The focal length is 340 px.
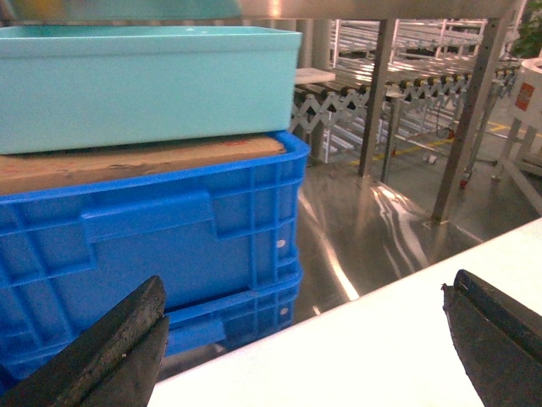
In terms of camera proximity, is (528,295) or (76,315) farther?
(528,295)

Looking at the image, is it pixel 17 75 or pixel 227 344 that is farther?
pixel 227 344

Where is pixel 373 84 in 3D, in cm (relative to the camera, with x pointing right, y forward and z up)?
(32.5, 118.6, 44.2)

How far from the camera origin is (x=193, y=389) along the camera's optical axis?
35.2 cm

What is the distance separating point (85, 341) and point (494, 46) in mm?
1119

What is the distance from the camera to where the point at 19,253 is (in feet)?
0.95

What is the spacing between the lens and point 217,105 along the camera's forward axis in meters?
0.37

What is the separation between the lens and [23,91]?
313 millimetres

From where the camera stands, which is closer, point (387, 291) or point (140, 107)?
point (140, 107)

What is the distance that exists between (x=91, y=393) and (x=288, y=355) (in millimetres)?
345

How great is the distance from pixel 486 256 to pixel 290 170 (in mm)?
376

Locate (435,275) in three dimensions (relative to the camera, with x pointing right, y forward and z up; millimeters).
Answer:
(224, 493, -91)

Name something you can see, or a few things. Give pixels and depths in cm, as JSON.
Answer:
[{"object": "white table", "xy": [364, 347], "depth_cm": 39.3}, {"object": "wooden board", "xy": [144, 165], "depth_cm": 33.4}]

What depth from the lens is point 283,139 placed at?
39.8 centimetres

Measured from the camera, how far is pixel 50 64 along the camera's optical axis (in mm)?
306

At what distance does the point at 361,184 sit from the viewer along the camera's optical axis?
1.32 metres

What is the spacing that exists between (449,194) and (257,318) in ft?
2.79

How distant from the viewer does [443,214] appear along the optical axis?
1087mm
